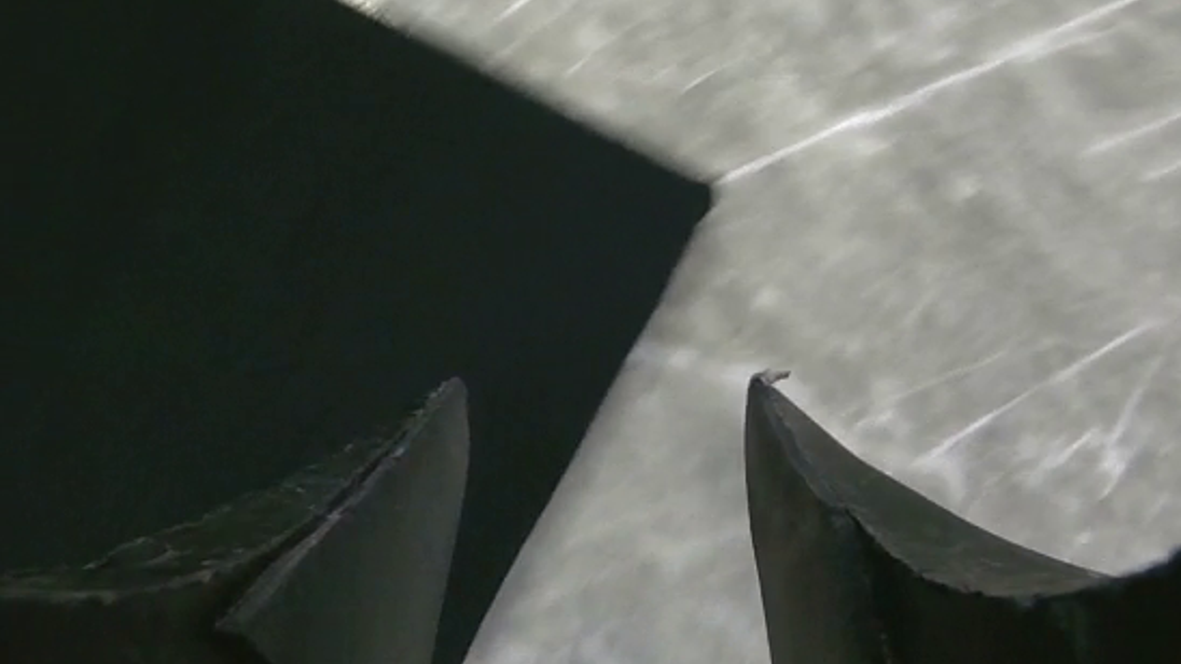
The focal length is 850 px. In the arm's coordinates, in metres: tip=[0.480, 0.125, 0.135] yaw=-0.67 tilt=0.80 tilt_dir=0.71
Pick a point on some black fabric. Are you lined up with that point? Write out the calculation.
Black fabric: at (235, 216)
Going straight down, the gripper lands at: (549, 323)
Gap right in the image ~ -0.089 m
Gap up in the image ~ 0.032 m
Image right, in the arm's axes = (cos(yaw), sin(yaw)) = (cos(-0.67), sin(-0.67)) = (0.784, -0.621)
Image up, in the arm's axes = (-sin(yaw), cos(yaw)) = (0.621, 0.784)
Move = gap right * image right + gap up * image up = -0.089 * (0.784, -0.621) + 0.032 * (0.621, 0.784) = (-0.050, 0.080) m
New position = tip + move = (0.480, 0.125) + (-0.050, 0.080) = (0.430, 0.205) m
Distance to move = sqrt((-0.050)**2 + 0.080**2) = 0.094 m
Lined up (within 0.02 m)? 0.094 >= 0.02, so no
